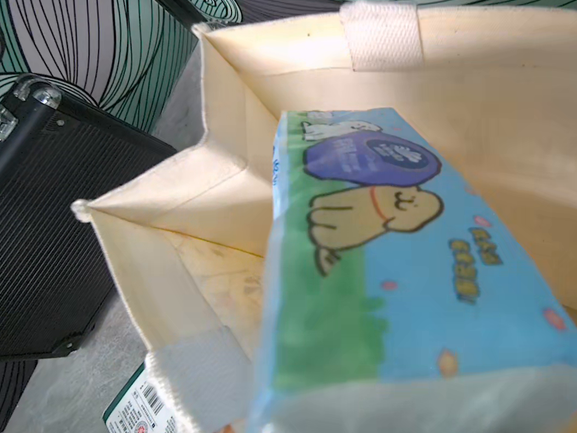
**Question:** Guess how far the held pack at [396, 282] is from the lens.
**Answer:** 6.6 cm

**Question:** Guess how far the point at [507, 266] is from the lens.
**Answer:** 6.8 cm

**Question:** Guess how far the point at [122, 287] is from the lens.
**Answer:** 17.6 cm

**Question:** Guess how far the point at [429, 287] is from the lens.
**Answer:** 6.4 cm

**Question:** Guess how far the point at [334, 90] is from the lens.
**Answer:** 20.3 cm

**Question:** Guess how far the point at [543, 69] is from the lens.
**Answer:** 14.0 cm

